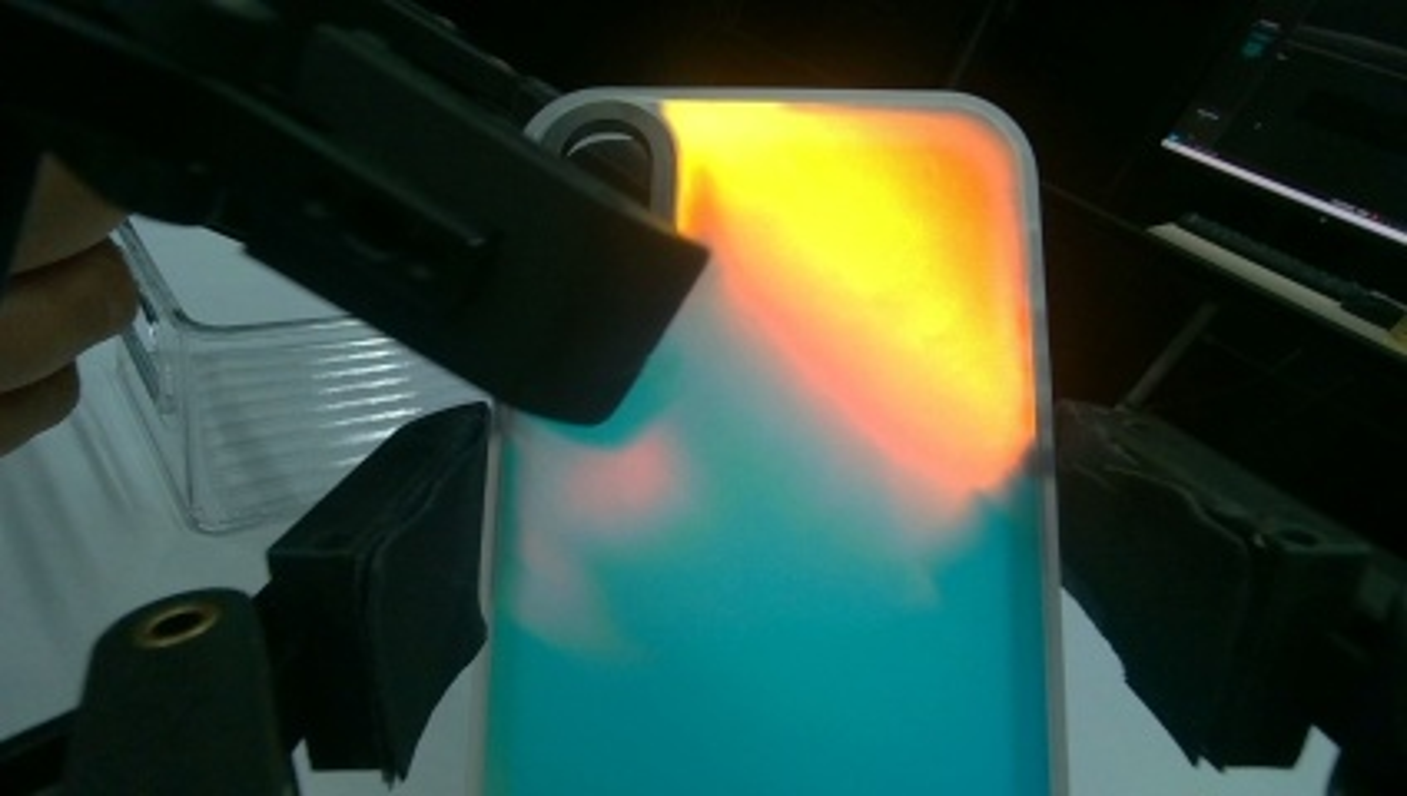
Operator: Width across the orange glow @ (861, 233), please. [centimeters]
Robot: About 3.6 cm, judging by the image.
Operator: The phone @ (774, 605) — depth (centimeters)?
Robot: Roughly 8.5 cm from the viewpoint.
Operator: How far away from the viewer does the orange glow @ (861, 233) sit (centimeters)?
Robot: Depth: 8.8 cm.
